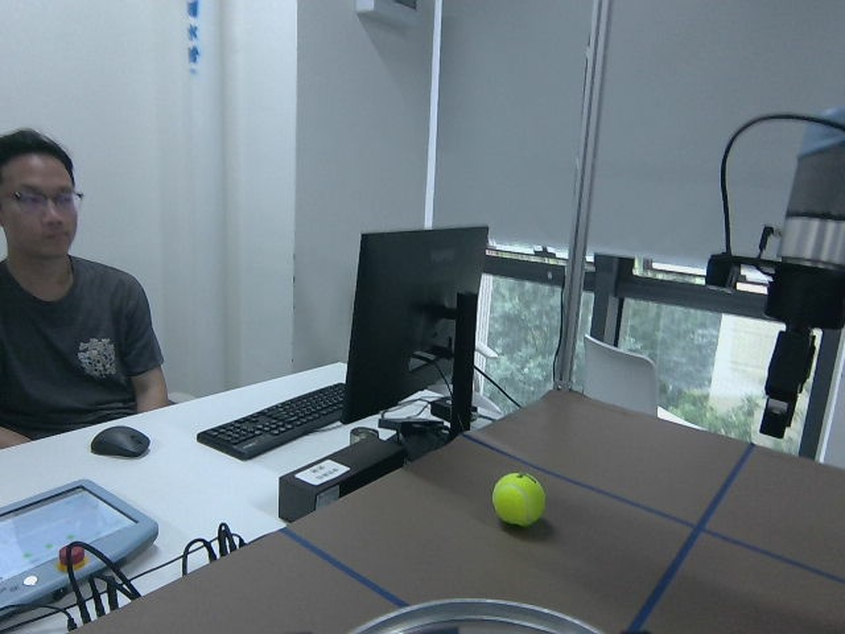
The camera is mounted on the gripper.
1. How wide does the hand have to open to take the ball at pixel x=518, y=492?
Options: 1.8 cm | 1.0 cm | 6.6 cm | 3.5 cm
6.6 cm
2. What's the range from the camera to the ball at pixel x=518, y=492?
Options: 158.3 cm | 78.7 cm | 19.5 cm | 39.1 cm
78.7 cm
